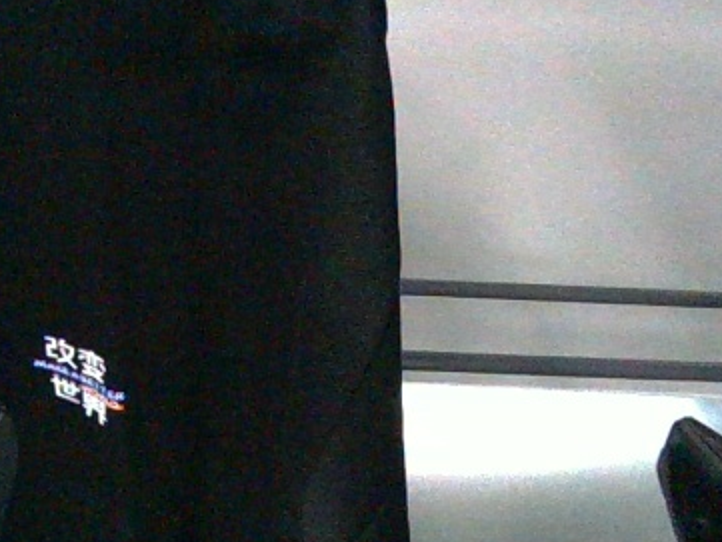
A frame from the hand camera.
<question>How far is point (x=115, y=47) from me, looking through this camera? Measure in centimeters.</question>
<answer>Roughly 23.9 cm</answer>
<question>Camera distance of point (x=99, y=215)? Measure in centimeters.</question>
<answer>Roughly 26.7 cm</answer>
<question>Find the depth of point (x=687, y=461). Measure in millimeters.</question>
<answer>Roughly 101 mm</answer>
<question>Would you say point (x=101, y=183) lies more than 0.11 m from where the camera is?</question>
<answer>Yes</answer>
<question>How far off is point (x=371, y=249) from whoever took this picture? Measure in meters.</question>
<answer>Roughly 0.265 m</answer>
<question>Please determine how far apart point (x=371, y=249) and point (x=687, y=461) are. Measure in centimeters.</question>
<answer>Roughly 17.1 cm</answer>
